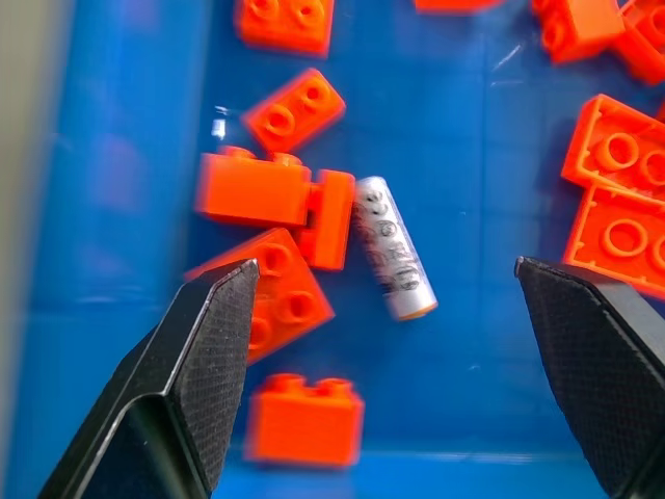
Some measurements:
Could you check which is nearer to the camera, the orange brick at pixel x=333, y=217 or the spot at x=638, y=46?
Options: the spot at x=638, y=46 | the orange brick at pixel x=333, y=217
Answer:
the orange brick at pixel x=333, y=217
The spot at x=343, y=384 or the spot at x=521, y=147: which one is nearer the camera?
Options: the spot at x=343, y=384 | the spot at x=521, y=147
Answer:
the spot at x=343, y=384
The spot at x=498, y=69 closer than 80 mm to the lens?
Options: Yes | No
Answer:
No
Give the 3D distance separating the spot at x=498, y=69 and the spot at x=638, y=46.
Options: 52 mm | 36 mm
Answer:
52 mm
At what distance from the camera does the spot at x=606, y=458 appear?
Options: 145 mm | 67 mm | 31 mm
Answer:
67 mm
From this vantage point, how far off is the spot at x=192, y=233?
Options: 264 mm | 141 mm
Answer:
141 mm
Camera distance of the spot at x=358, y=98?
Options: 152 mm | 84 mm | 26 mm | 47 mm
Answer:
152 mm
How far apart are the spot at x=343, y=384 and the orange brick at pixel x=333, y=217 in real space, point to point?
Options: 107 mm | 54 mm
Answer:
54 mm
